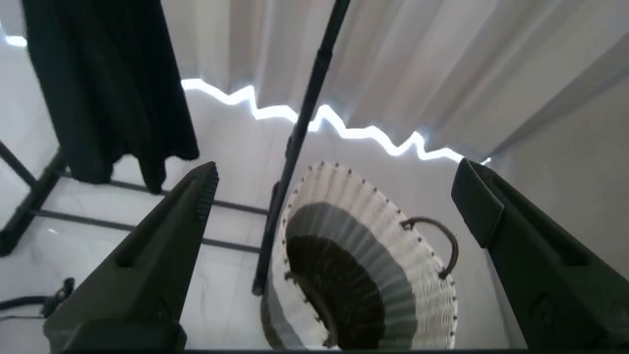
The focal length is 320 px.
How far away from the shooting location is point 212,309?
938 mm

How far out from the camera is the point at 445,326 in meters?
0.63

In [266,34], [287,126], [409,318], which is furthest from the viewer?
[287,126]

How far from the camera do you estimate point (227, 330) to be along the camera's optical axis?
0.92m

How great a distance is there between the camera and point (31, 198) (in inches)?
36.70

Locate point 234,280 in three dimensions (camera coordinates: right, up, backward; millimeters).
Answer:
(-244, -328, -994)

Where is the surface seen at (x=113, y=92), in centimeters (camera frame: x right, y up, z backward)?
(-29.9, 12.5, -47.3)

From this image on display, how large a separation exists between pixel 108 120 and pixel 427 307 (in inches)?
29.11

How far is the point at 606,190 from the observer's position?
956 mm

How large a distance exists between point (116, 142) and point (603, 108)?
1369mm

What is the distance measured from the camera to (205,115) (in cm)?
125.3

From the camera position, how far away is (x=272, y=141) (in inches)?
50.36

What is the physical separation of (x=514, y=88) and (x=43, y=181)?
5.068 feet

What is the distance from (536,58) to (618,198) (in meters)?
0.48

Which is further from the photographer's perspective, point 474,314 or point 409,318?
point 474,314

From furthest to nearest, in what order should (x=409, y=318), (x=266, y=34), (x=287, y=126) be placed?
1. (x=287, y=126)
2. (x=266, y=34)
3. (x=409, y=318)

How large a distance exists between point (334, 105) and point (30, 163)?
1.05m

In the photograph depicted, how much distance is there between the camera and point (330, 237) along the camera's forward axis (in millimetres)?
962

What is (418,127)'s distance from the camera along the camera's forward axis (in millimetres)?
1284

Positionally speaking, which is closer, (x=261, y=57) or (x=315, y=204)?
(x=315, y=204)

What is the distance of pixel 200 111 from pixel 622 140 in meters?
1.42

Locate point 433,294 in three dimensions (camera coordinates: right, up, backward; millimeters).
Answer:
(270, -264, -703)
